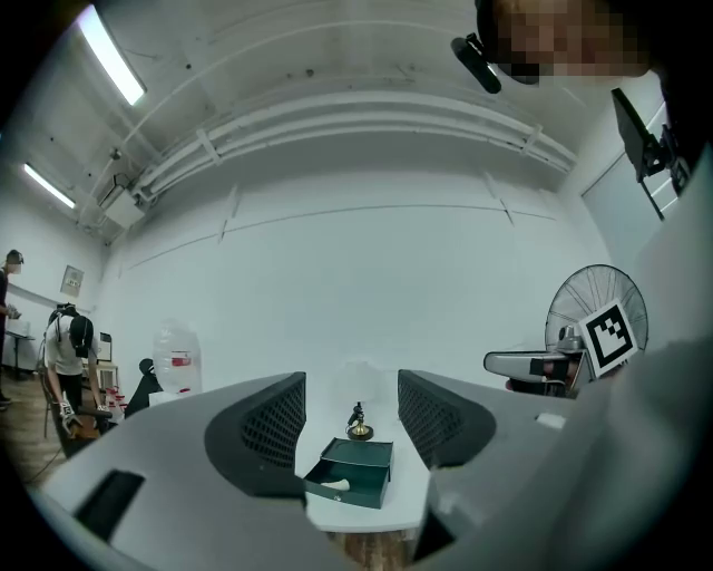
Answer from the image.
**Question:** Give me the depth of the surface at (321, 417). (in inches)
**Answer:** 30.9

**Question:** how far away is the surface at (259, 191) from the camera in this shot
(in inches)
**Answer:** 58.3

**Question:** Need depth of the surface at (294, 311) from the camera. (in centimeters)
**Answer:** 101.7

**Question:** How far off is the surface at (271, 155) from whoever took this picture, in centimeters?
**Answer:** 172.5

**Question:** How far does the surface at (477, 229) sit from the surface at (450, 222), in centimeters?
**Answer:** 23.1

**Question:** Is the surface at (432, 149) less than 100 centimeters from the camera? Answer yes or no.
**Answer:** No.

